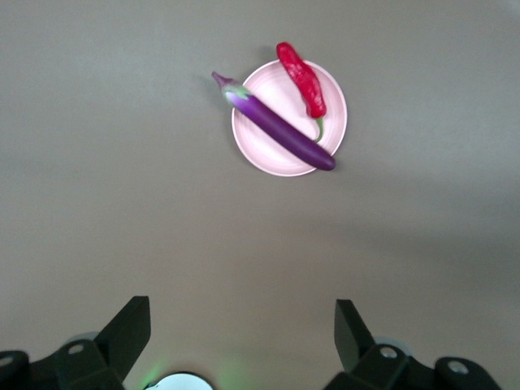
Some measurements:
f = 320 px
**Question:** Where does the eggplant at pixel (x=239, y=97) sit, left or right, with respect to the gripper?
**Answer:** Left

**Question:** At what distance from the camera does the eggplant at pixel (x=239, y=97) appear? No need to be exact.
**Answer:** 20 inches

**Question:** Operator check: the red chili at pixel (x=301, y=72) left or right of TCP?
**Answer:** Right

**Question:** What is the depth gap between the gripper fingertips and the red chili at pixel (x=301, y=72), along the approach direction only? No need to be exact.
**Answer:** 14 inches

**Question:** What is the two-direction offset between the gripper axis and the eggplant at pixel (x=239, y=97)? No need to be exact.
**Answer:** Left: 1 inch and up: 8 inches

